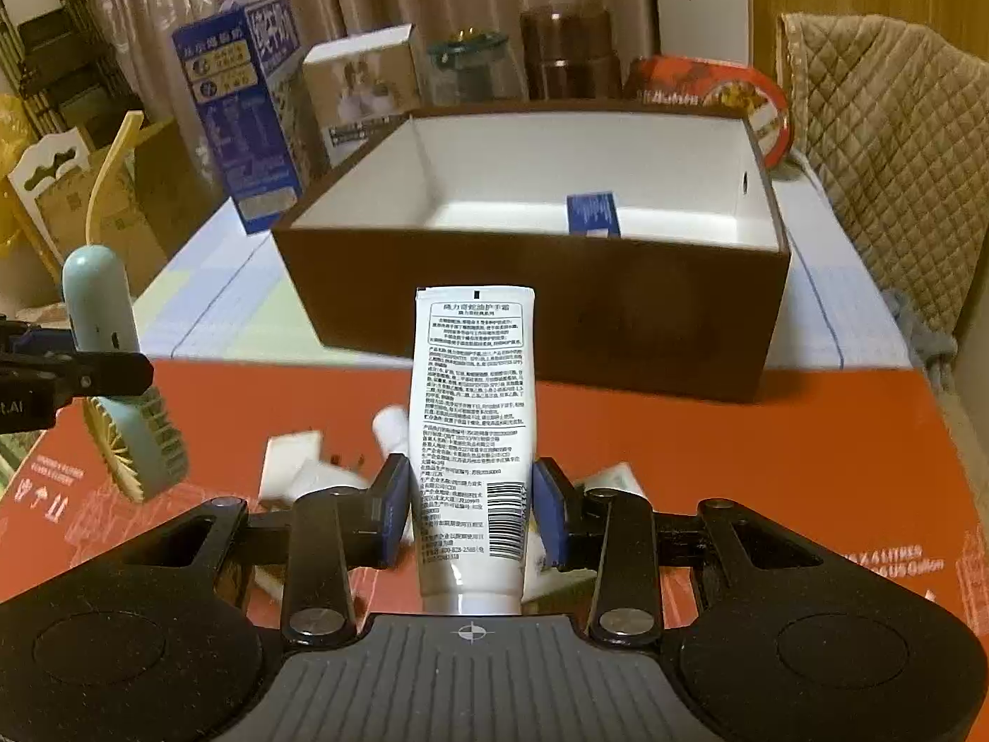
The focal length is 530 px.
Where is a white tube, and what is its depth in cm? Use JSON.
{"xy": [474, 372], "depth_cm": 15.7}
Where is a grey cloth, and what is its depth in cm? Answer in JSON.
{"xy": [925, 340], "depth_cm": 55.4}
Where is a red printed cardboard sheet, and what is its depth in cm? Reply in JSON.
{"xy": [847, 458], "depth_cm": 26.9}
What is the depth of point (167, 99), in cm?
157.5
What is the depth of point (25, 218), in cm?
104.9
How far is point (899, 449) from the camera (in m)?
0.26
